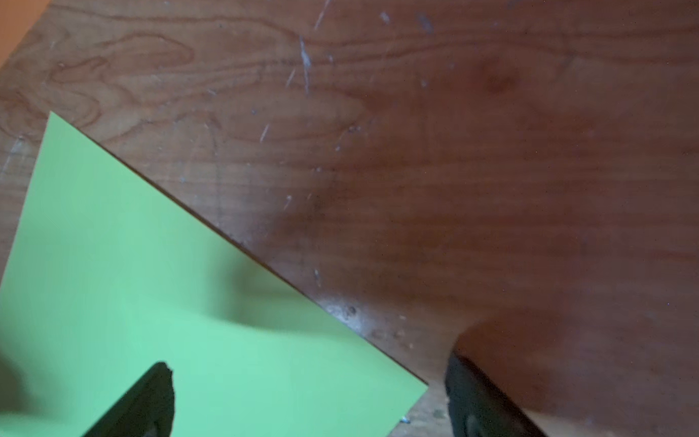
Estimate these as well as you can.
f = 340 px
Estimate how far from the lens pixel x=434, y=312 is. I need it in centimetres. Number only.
10.9
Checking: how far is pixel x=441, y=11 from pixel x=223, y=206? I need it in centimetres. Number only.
8.3
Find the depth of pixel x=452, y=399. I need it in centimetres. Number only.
10.2
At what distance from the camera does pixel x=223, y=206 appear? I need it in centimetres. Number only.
10.9
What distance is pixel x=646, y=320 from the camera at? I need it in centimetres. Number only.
10.1
